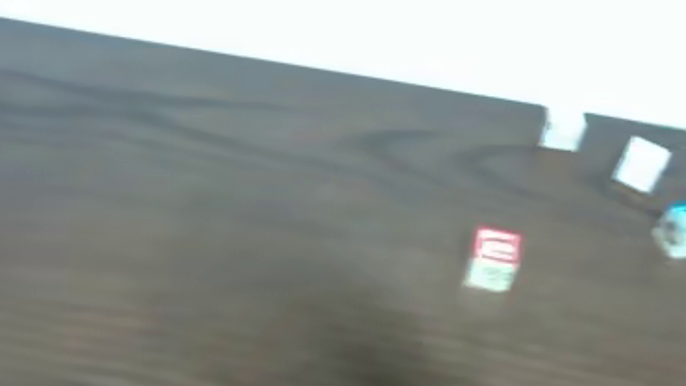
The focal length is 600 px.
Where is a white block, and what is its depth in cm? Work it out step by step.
Pixel: (642, 164)
Edge pixels: (631, 186), (652, 143)
Apparent span = √((652 − 631)² + (186 − 143)²) = 48 px
True span ≈ 4.0 cm
Depth = focal length × true span / apparent span = 600 × 4.0 / 48 = 50.0 cm
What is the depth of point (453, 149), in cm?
51.1
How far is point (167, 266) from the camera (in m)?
0.39
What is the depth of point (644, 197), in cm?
51.1
